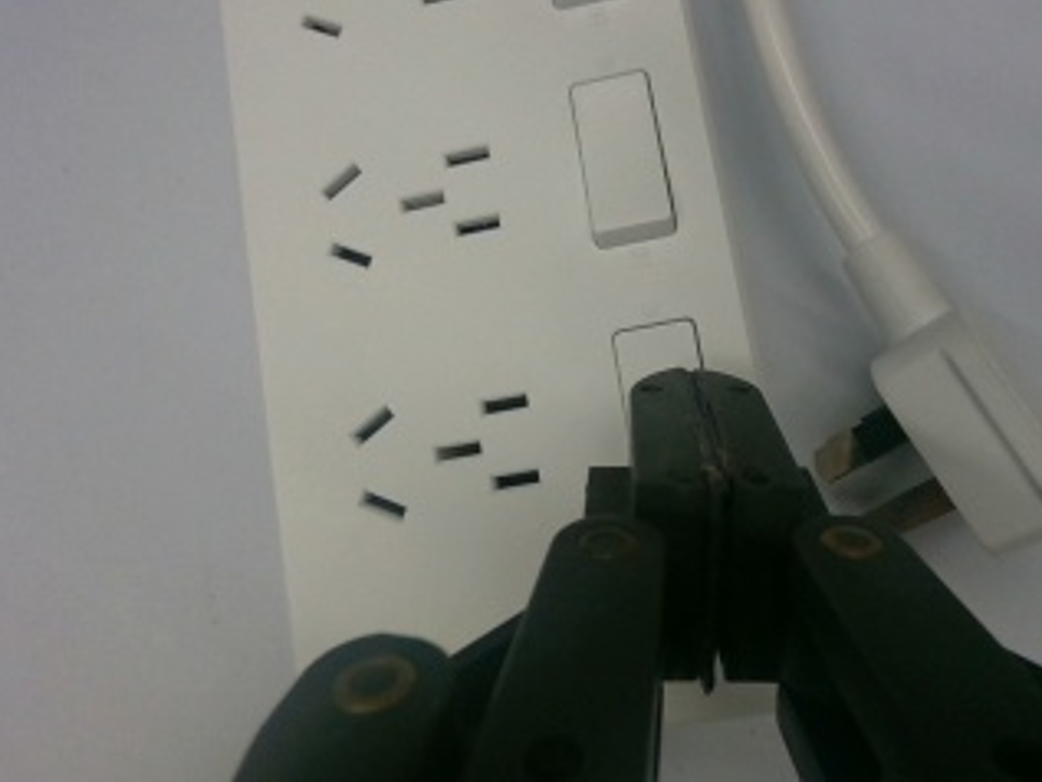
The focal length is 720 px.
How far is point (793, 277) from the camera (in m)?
0.139
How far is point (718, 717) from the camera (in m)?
0.092
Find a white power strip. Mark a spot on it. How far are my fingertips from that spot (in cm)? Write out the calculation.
Where the fingertips would meet: pixel (683, 428), depth ≈ 11.2 cm
White power strip: pixel (491, 248), depth ≈ 12.2 cm
Ahead = object depth - fingertip depth = 12.2 - 11.2 = 1.0 cm
Right of the fingertips ≈ -3.2 cm
Down from the fingertips ≈ -3.0 cm
Distance = √(ahead² + right² + down²) = √(1.0² + (-3.2)² + (-3.0)²) = 4.5 cm
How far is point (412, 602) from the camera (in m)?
0.119
